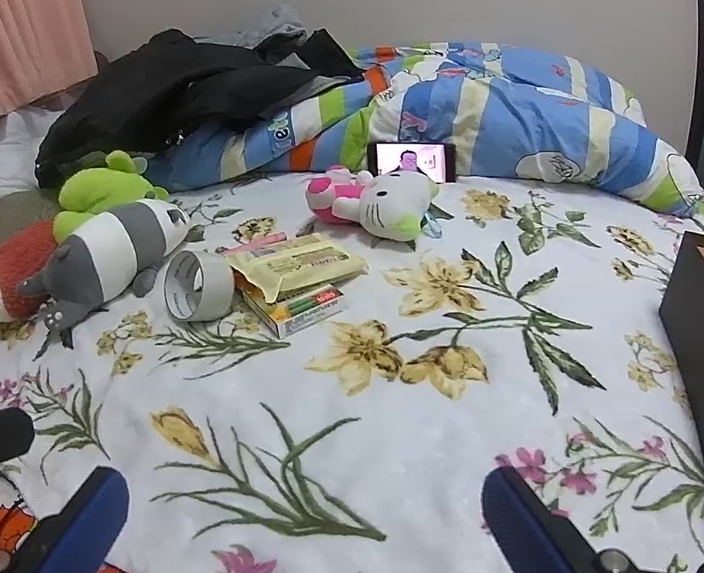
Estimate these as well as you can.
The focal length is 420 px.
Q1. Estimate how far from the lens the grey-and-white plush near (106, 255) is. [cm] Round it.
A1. 48 centimeters

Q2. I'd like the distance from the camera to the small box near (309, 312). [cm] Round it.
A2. 44 centimeters

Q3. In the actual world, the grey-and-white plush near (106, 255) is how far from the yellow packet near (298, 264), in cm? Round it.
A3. 26 centimeters

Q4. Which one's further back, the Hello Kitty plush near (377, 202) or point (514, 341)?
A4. the Hello Kitty plush near (377, 202)

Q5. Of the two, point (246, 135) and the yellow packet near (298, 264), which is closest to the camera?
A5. the yellow packet near (298, 264)

